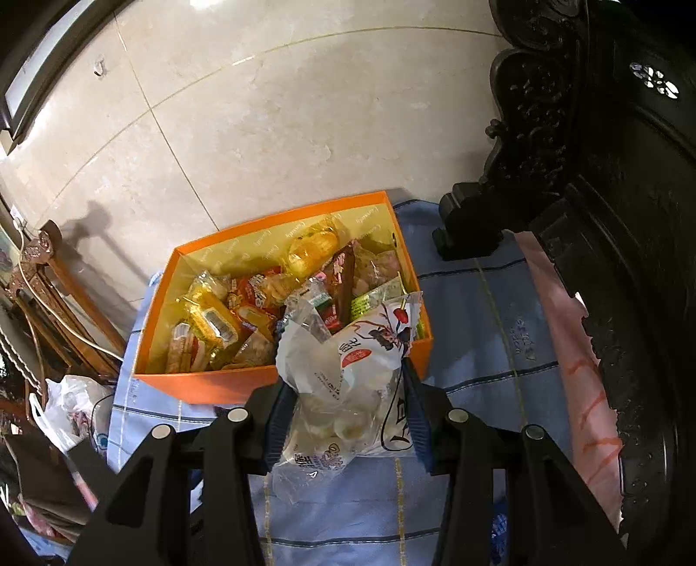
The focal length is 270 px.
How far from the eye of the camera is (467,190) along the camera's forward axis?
0.281 meters

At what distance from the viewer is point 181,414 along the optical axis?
0.273 metres

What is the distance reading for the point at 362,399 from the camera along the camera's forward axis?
0.112 meters

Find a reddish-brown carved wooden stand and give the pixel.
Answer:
[48, 266]

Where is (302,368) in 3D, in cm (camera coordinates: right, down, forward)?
(-1.9, 3.0, 10.5)

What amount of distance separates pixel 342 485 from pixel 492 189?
0.369 metres

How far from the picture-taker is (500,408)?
0.216 meters

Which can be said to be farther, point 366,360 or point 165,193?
point 165,193

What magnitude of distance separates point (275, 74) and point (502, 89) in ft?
0.883

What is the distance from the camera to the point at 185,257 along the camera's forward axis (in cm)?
36.0

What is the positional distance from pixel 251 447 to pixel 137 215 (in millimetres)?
536

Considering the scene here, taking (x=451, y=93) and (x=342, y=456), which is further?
(x=451, y=93)

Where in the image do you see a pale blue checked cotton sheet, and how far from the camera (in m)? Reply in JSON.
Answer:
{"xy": [470, 305], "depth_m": 0.291}

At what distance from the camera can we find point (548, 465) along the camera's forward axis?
0.159ft

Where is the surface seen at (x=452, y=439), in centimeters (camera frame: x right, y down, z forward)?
(3.1, 4.4, 6.9)

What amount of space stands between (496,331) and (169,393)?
1.277 ft

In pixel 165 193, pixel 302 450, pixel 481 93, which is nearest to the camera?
pixel 302 450

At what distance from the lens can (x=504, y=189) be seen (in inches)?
10.66

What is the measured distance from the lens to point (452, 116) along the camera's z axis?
0.291 m

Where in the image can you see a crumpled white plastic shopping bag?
(70,405)
